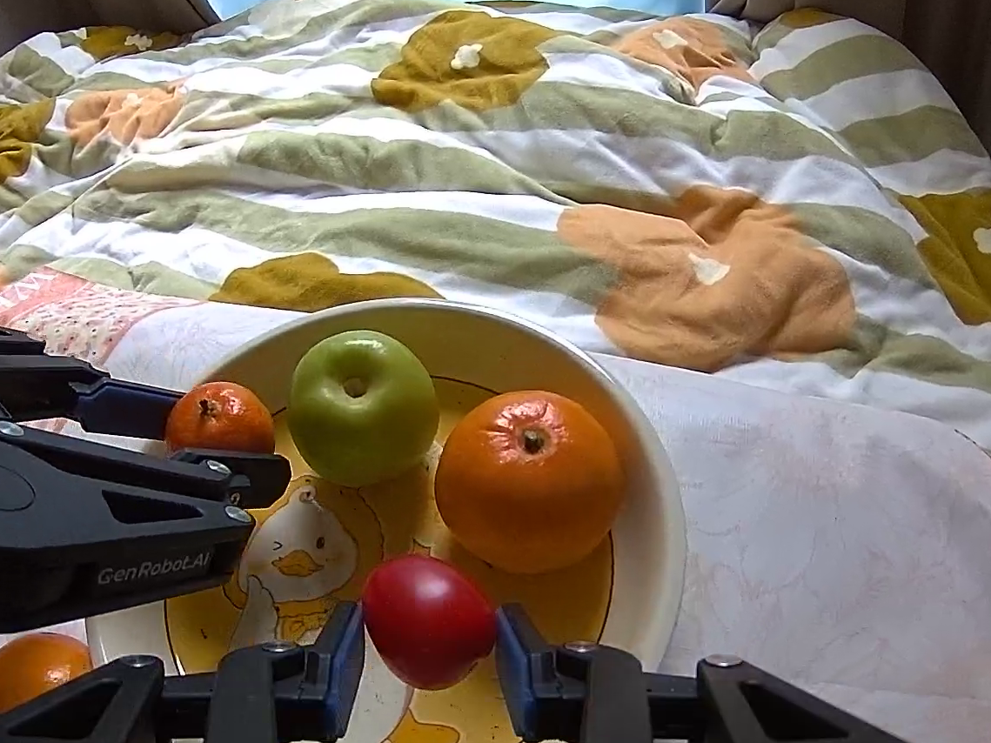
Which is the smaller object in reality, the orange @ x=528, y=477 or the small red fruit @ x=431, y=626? small red fruit
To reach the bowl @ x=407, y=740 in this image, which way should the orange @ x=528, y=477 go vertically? down
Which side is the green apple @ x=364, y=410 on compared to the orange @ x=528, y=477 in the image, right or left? left
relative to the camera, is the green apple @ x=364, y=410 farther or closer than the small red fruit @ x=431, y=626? farther
